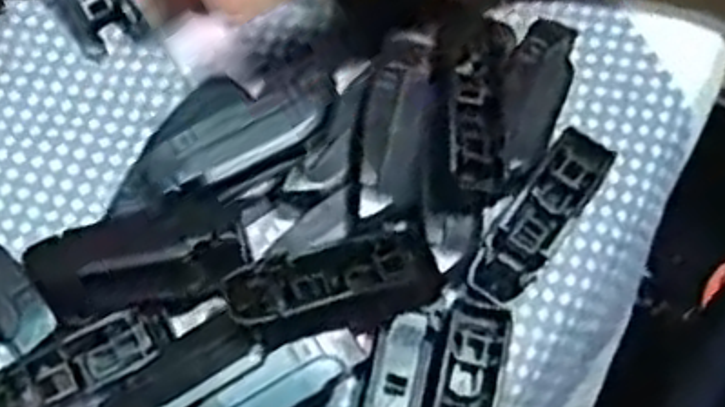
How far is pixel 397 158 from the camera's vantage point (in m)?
0.291

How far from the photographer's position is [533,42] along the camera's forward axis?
31.8 cm

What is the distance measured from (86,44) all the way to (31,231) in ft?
0.199

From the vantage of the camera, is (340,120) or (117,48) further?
(117,48)

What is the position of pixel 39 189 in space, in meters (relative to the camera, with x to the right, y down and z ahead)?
(-0.093, -0.004, 0.315)

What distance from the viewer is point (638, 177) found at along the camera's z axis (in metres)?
0.324

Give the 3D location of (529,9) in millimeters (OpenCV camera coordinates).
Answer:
(51, -59, 343)

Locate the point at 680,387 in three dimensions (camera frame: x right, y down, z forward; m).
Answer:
(0.143, 0.083, 0.512)

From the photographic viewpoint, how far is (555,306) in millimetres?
309

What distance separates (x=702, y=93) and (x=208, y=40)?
148 millimetres

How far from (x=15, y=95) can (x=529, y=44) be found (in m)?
0.151

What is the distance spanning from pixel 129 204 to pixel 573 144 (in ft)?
0.402

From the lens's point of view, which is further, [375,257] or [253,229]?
[253,229]

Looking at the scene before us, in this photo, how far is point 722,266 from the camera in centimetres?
48.6

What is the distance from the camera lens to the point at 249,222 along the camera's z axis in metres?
0.310

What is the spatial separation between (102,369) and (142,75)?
3.57 inches

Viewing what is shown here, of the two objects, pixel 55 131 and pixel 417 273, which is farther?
pixel 55 131

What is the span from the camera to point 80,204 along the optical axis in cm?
31.3

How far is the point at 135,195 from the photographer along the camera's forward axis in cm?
29.7

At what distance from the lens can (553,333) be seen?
308mm
